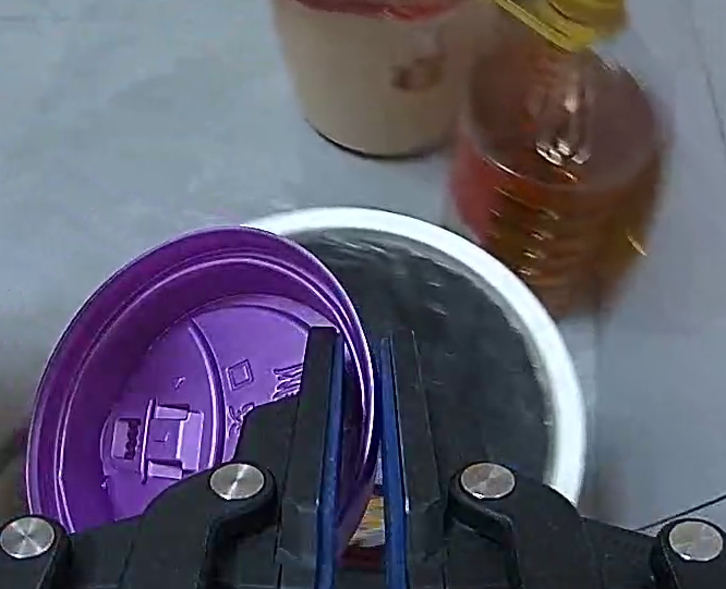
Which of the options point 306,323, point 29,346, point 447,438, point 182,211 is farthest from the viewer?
point 182,211

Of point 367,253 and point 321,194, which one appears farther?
point 321,194

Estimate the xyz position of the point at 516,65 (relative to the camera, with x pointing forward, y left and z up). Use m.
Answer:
(0.459, -0.112, 0.163)

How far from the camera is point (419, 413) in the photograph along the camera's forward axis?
9.9 centimetres

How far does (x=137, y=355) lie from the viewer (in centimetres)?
15.2

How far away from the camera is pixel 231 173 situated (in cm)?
72.1

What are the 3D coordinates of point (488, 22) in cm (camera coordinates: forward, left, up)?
(56.8, -11.6, 24.4)

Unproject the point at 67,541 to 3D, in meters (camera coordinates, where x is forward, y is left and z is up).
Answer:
(0.069, 0.034, -0.030)

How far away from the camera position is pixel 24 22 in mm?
859

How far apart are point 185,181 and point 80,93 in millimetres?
224

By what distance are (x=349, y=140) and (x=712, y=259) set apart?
0.429m

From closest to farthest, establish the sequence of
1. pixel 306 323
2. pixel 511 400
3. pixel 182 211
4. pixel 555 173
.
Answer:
pixel 306 323, pixel 511 400, pixel 555 173, pixel 182 211

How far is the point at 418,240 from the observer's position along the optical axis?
1.205ft

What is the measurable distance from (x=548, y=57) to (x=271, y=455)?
431 millimetres

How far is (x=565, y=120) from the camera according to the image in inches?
17.40

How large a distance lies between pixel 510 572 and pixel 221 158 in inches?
27.84

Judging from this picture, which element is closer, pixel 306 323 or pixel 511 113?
pixel 306 323

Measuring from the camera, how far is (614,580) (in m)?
0.070

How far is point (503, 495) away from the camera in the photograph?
79mm

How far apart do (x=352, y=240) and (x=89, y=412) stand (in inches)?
9.58

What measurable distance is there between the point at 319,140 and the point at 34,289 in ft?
1.170

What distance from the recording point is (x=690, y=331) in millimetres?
389

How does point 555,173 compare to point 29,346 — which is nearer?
point 555,173
